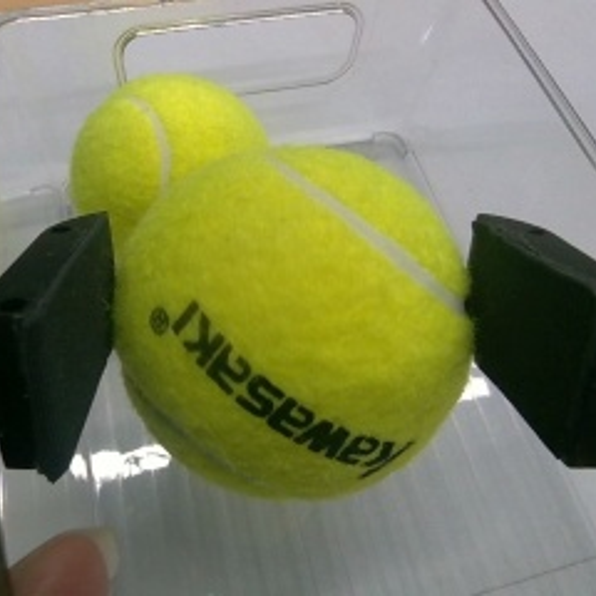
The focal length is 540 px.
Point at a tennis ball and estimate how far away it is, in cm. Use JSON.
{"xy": [294, 326], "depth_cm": 8.5}
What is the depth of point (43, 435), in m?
0.080
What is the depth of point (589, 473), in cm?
17.7
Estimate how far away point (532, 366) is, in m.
0.089
